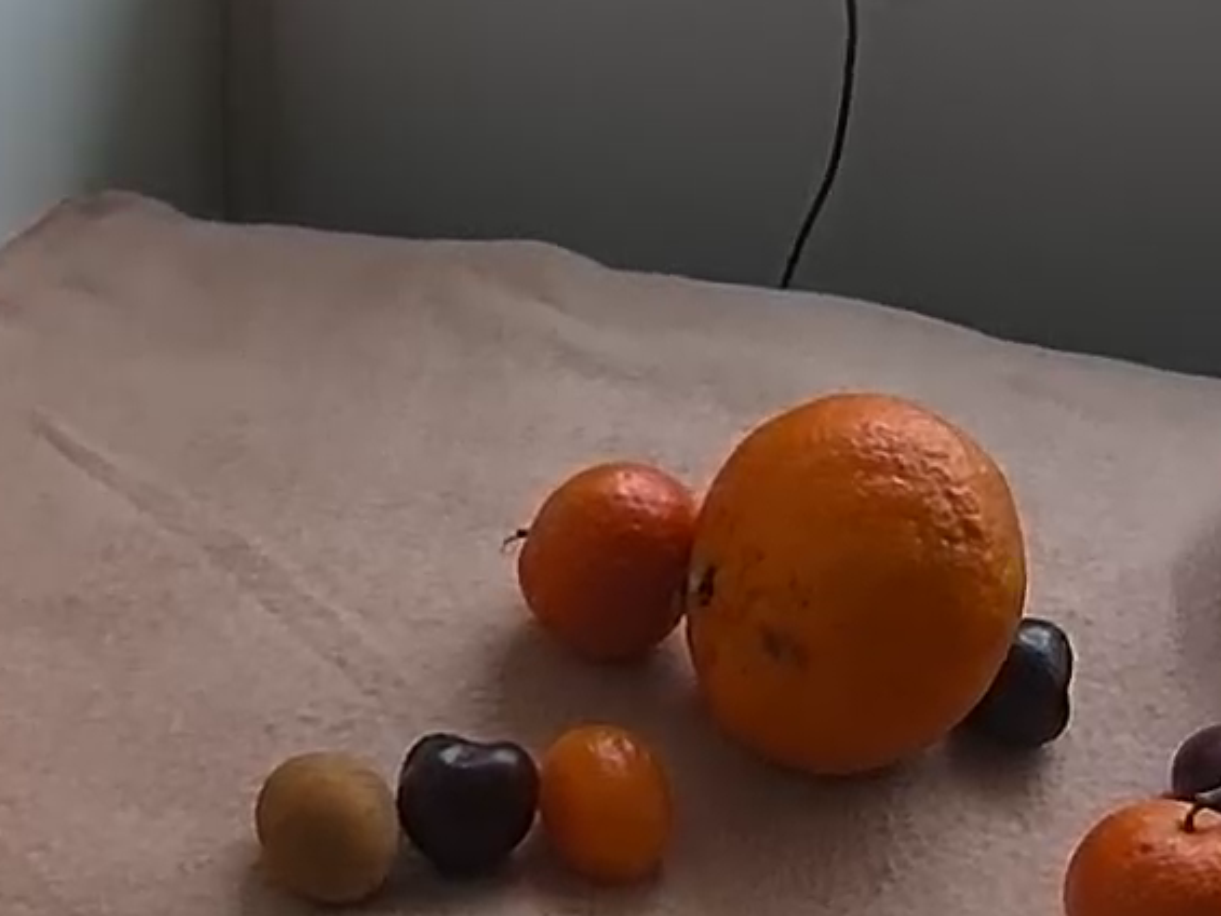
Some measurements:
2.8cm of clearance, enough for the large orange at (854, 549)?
no

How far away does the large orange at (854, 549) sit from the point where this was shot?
23.0cm

